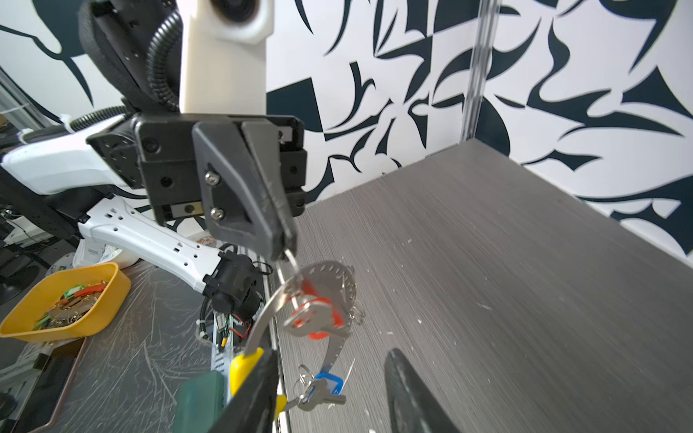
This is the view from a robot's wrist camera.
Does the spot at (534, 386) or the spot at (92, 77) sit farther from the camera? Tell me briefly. The spot at (92, 77).
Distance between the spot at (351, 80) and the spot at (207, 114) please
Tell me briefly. It's about 57.0cm.
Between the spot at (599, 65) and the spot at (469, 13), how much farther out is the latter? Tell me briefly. It's 14.3cm deeper.
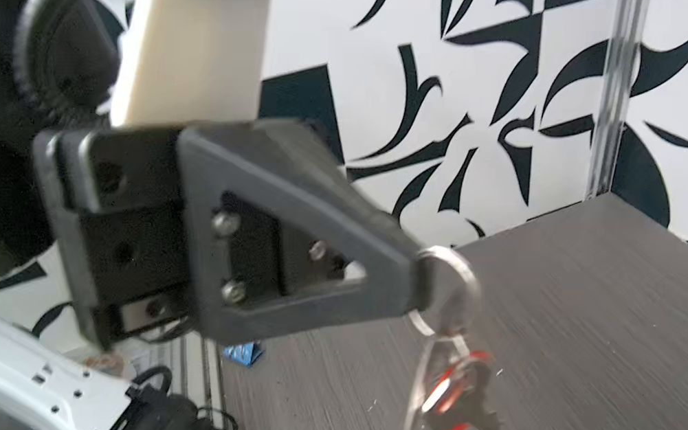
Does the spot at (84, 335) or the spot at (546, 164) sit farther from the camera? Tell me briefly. The spot at (546, 164).
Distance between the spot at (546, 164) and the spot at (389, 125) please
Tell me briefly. It's about 31.8cm.
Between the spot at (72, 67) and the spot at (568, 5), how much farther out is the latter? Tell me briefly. It's 50.2cm deeper.
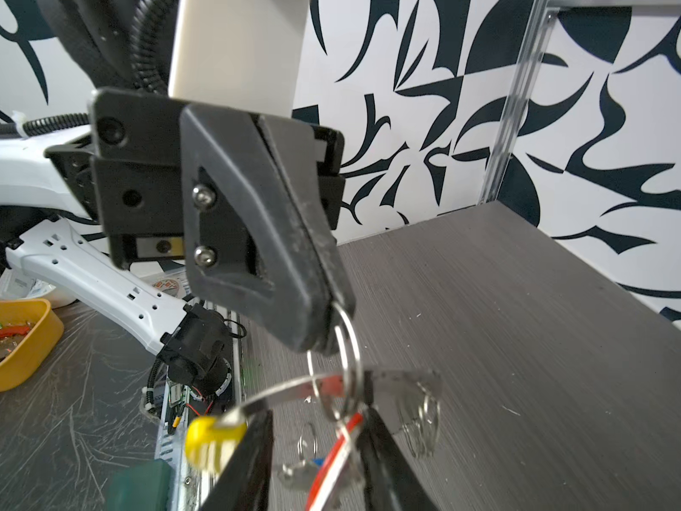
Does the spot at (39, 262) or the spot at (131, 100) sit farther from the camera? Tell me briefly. The spot at (39, 262).
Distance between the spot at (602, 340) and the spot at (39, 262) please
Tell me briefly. It's about 80.5cm.
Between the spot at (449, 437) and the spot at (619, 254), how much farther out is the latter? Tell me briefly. It's 19.9cm deeper.
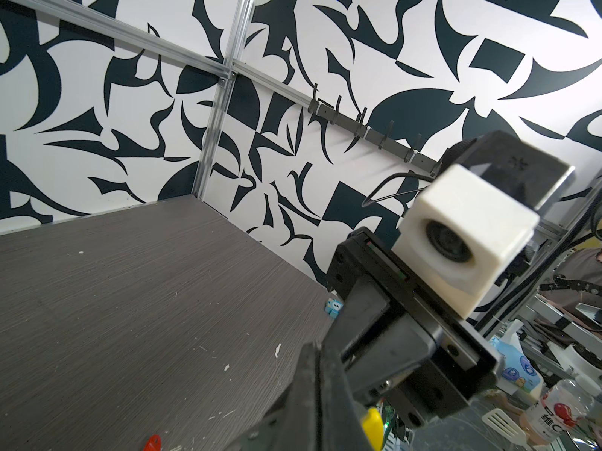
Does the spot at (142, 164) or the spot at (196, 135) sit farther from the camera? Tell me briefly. The spot at (196, 135).
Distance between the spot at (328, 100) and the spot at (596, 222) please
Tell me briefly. It's about 63.3cm.
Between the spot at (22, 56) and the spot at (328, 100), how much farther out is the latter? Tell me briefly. It's 26.4cm deeper.
